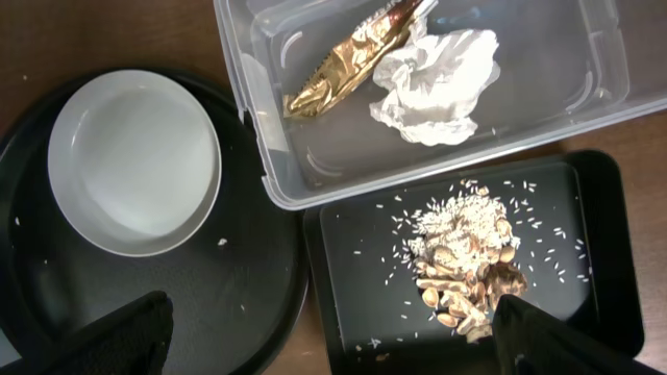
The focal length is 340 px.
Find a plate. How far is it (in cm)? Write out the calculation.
Pixel: (137, 161)
Opposite edges: (70, 98), (199, 227)
Span in the image = √((199 − 70)² + (227 − 98)²) = 182 px
Actual span ≈ 18.5 cm
Depth = focal length × actual span ÷ span in the image = 340 × 18.5 ÷ 182 = 34.6 cm
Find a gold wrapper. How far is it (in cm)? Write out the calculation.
Pixel: (349, 57)
Opposite edges: (339, 43), (369, 75)
Span in the image = √((369 − 339)² + (75 − 43)²) = 44 px
Actual span ≈ 4.0 cm
Depth = focal length × actual span ÷ span in the image = 340 × 4.0 ÷ 44 = 30.9 cm
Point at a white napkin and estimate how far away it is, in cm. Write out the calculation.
Pixel: (438, 71)
Opposite edges: (373, 76), (481, 91)
Span in the image = √((481 − 373)² + (91 − 76)²) = 109 px
Actual span ≈ 9.3 cm
Depth = focal length × actual span ÷ span in the image = 340 × 9.3 ÷ 109 = 29.0 cm
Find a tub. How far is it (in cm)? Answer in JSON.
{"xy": [584, 94], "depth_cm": 31.2}
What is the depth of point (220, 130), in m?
0.348
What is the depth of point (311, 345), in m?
0.349
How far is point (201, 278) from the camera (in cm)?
35.6
